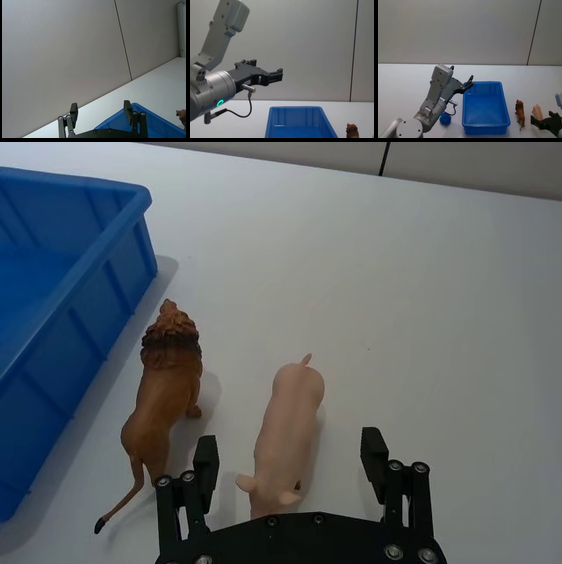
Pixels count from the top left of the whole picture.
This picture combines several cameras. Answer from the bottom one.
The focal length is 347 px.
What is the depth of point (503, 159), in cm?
40.3
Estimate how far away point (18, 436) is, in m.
0.178
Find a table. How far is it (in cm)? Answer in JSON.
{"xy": [438, 275], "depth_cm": 32.5}
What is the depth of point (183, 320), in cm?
18.9
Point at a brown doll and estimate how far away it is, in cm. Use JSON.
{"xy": [166, 397], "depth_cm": 17.9}
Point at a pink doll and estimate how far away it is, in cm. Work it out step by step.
Location: (291, 406)
Edge pixels: (260, 431), (312, 444)
Span in pixels = √((312 − 260)² + (444 − 431)²) = 54 px
Real span ≈ 2.9 cm
Distance = focal length × real span / span in pixels = 347 × 2.9 / 54 = 18.6 cm
